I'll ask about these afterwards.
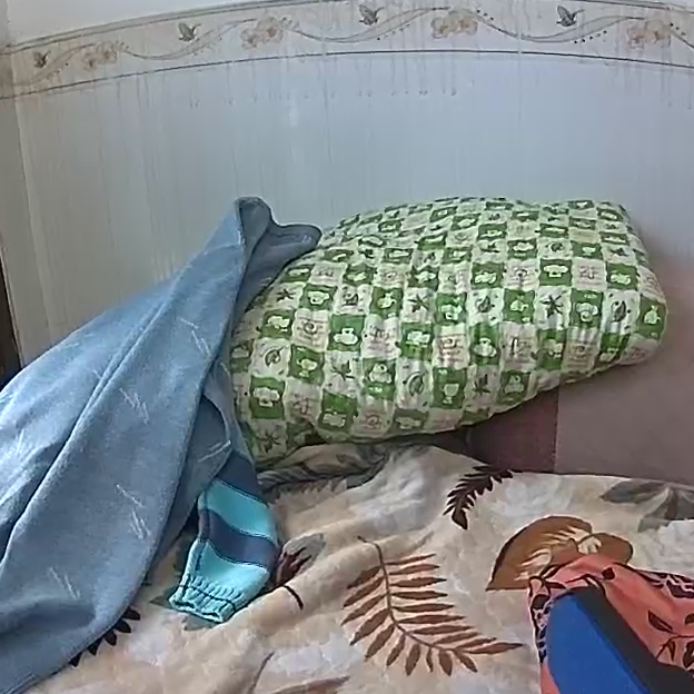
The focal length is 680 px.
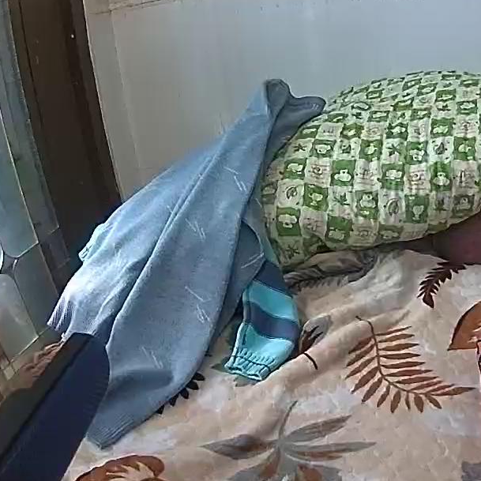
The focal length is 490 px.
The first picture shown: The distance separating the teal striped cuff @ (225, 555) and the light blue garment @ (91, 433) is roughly 17.7 centimetres.
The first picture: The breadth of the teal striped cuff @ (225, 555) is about 8.5 centimetres.
